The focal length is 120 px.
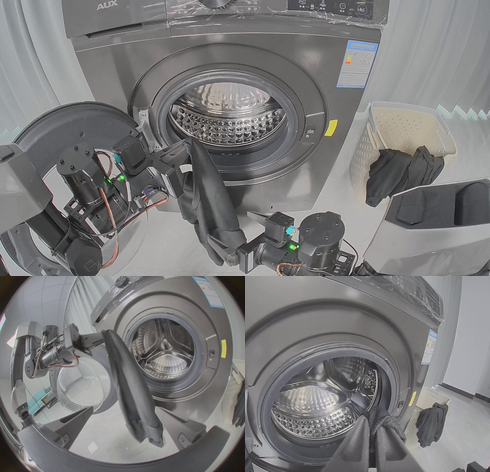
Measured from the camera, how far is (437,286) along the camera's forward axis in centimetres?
110.1

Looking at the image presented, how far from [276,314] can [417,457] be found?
93.8cm

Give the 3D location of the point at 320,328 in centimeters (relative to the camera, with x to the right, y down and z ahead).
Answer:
(-7.3, -6.8, 16.5)

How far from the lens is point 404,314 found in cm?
23.2

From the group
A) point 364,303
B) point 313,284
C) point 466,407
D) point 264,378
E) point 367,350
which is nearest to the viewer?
point 313,284

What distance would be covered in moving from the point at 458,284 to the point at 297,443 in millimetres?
2874

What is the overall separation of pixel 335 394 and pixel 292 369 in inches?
17.25

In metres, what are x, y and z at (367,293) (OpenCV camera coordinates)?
(-0.001, -0.133, 0.169)

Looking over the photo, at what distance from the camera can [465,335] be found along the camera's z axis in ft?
5.723

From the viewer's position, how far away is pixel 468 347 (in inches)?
68.41

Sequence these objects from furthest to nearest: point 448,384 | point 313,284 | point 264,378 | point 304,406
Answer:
1. point 448,384
2. point 304,406
3. point 264,378
4. point 313,284

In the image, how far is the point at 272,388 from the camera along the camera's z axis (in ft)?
0.502

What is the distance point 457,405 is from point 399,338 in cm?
186.3

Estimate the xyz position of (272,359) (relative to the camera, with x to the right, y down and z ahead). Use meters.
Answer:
(-0.137, -0.016, 0.144)

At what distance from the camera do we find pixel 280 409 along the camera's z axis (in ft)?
1.383

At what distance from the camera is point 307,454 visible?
0.266m

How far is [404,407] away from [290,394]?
44.4 cm

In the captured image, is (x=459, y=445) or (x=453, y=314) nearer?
(x=459, y=445)

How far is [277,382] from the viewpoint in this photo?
15.4 cm

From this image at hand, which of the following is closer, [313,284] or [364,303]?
[313,284]

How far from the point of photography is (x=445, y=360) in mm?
1901

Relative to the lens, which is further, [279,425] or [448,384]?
[448,384]

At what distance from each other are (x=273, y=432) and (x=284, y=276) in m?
0.256
